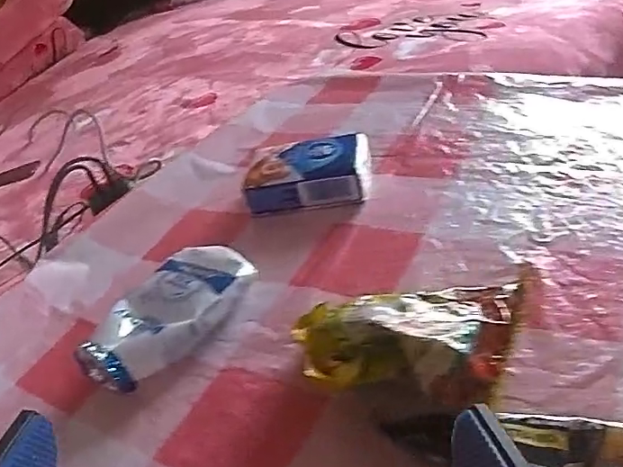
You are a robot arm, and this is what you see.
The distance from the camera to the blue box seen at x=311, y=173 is 32 centimeters.
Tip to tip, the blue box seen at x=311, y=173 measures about 8 centimeters.
